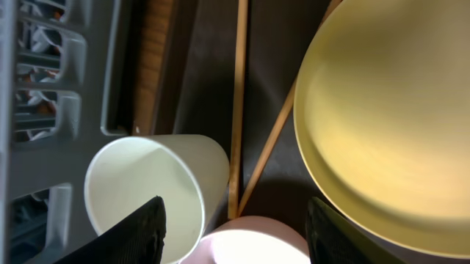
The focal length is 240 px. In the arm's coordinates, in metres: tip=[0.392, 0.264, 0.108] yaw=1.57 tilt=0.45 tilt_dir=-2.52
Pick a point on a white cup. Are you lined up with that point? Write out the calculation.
White cup: at (147, 191)
Where the gripper would land: (269, 163)
Gap right in the image ~ -0.089 m
Gap up in the image ~ -0.020 m
Image right, in the arm's axes = (cos(yaw), sin(yaw)) = (cos(1.57), sin(1.57)) = (0.001, 1.000)
Image up, in the arm's axes = (-sin(yaw), cos(yaw)) = (-1.000, 0.001)
Move = gap right * image right + gap up * image up = -0.089 * (0.001, 1.000) + (-0.020) * (-1.000, 0.001) = (0.020, -0.089) m
Goal = tip + move = (0.392, 0.264) + (0.020, -0.089) = (0.412, 0.175) m
Length of the move = sqrt(0.020**2 + (-0.089)**2) = 0.091 m
Lined up (within 0.02 m)? 0.091 >= 0.02, so no
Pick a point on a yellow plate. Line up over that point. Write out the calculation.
Yellow plate: at (388, 116)
Where the gripper would land: (269, 163)
Gap right in the image ~ 0.089 m
Gap up in the image ~ 0.040 m
Image right, in the arm's axes = (cos(yaw), sin(yaw)) = (cos(1.57), sin(1.57)) = (0.001, 1.000)
Image up, in the arm's axes = (-sin(yaw), cos(yaw)) = (-1.000, 0.001)
Move = gap right * image right + gap up * image up = 0.089 * (0.001, 1.000) + 0.040 * (-1.000, 0.001) = (-0.040, 0.089) m
Goal = tip + move = (0.392, 0.264) + (-0.040, 0.089) = (0.352, 0.353) m
Length of the move = sqrt((-0.040)**2 + 0.089**2) = 0.098 m
Lined up before the move (within 0.02 m)? 0.098 >= 0.02, so no
